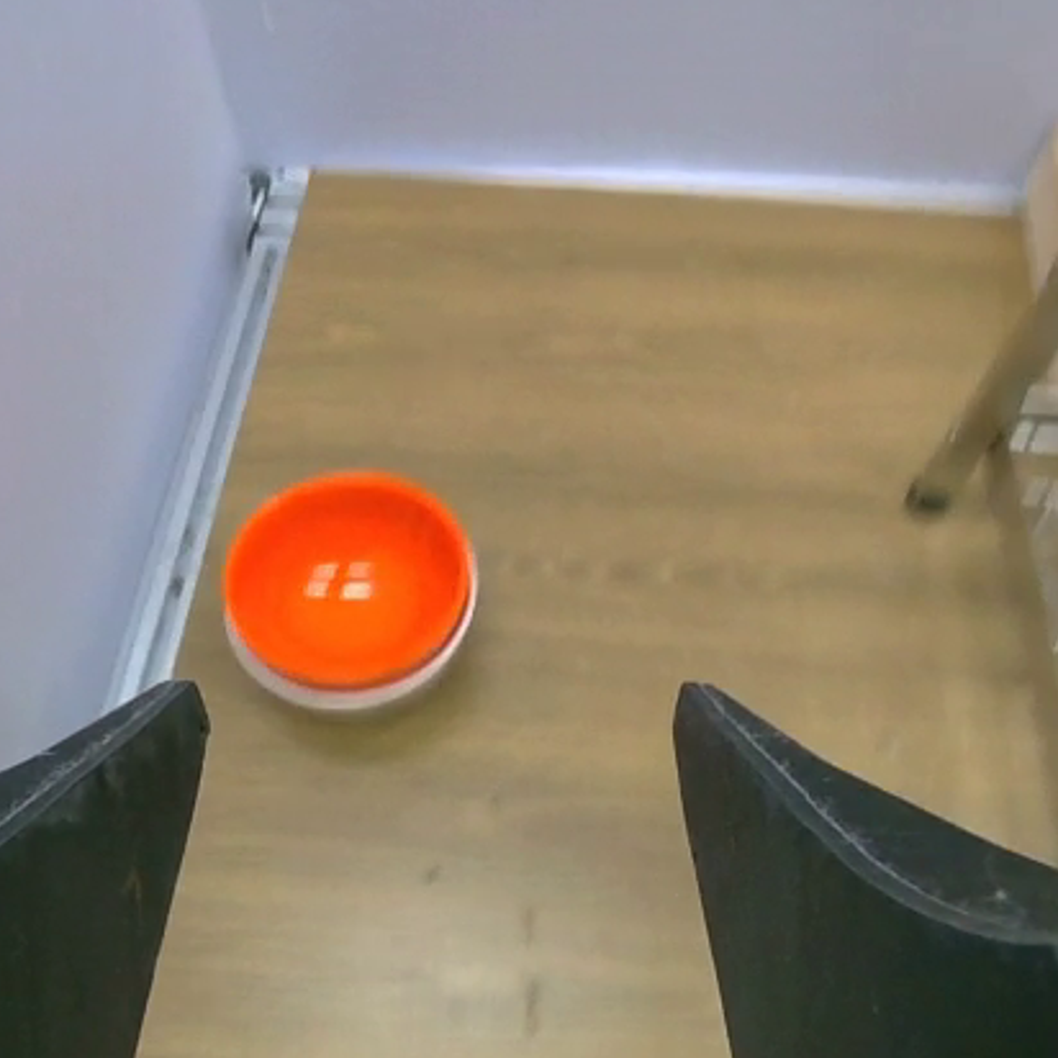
I want to know how far the orange bowl located at (350, 571) is from the camera. Use cm. Format: JSON
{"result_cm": 49.5}
Please work out how wide the orange bowl located at (350, 571) is. Use cm. Format: JSON
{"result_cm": 11.2}
